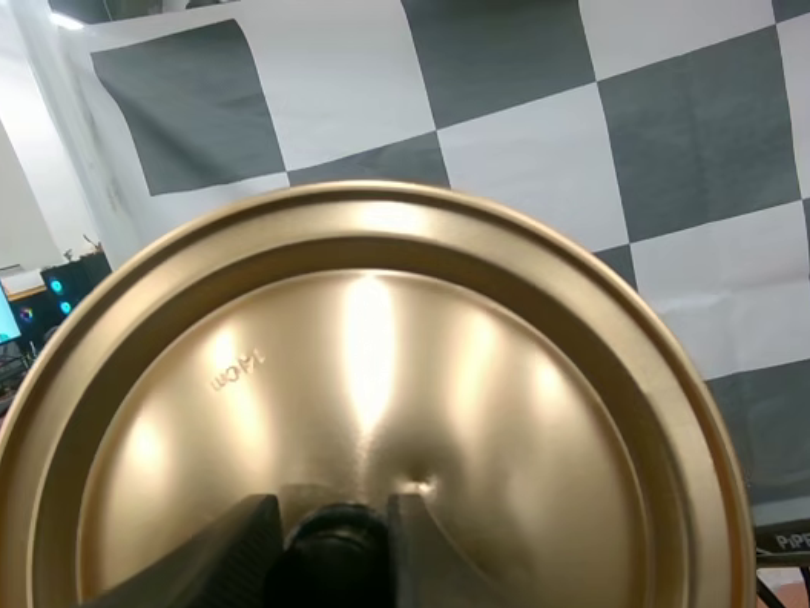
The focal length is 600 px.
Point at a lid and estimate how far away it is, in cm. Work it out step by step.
Location: (352, 341)
Edge pixels: (21, 388), (740, 484)
Size in pixels = √((740 − 21)² + (484 − 388)²) = 725 px
Real size ≈ 17.5 cm
Depth = focal length × real size / size in pixels = 600 × 17.5 / 725 = 14.5 cm
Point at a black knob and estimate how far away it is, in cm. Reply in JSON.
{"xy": [329, 587], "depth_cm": 11.4}
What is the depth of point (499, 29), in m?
0.57
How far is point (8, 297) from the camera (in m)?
3.79
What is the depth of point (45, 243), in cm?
392.8
